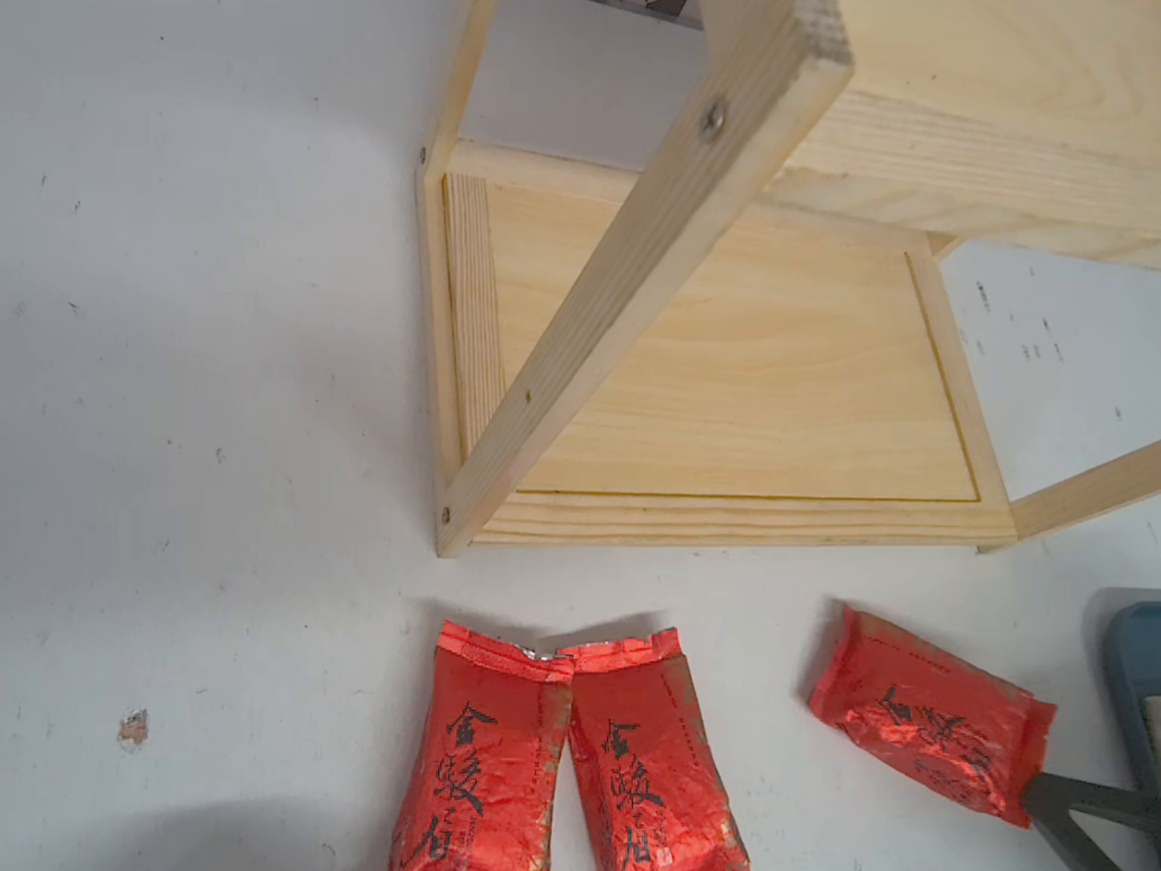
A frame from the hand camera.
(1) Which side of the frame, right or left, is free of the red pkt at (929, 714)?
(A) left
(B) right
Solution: (A)
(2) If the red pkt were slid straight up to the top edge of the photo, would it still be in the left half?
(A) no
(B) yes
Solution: (A)
